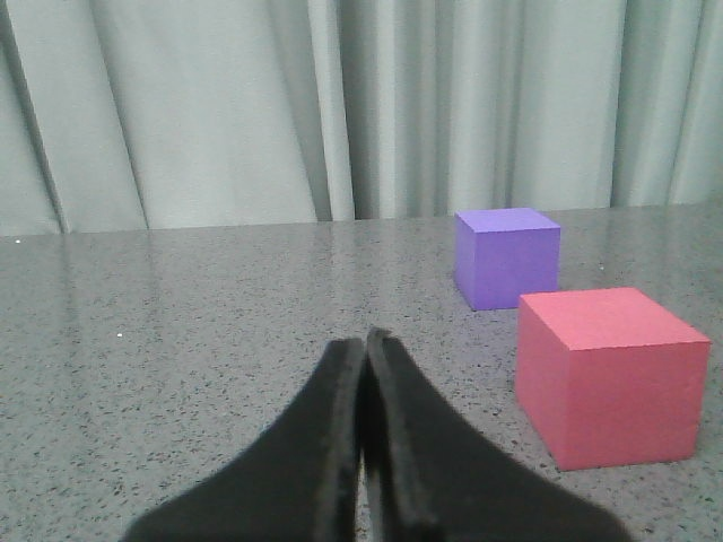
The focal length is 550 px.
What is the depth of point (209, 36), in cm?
59.5
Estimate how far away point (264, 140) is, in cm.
63.0
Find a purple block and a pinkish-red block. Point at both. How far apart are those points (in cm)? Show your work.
Purple block: pixel (508, 247), depth ≈ 38.8 cm
Pinkish-red block: pixel (611, 375), depth ≈ 22.9 cm
Gap in the image plane ≈ 5.2 cm
Depth gap = 38.8 − 22.9 = 15.9 cm
Distance = √(gap in the image plane² + depth gap²) = √(5.2² + 15.9²) = 16.7 cm
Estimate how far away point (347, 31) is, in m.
0.619
